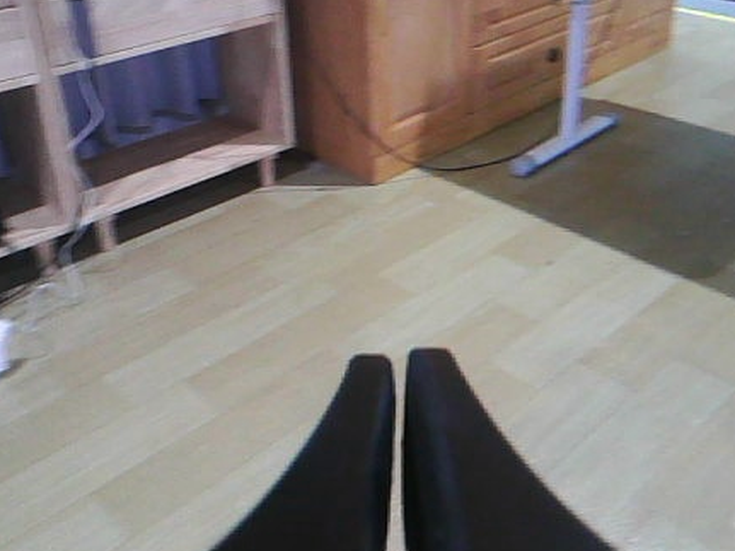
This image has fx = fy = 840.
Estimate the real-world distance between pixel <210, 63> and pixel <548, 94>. 3.4 ft
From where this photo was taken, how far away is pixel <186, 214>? 7.0 ft
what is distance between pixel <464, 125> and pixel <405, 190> 1.1 ft
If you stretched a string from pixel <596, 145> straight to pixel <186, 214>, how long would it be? 3.7 ft
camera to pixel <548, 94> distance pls 8.4 ft
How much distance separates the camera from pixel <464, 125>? 7.7 ft
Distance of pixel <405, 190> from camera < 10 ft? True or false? true
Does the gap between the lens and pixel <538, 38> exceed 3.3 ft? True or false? true
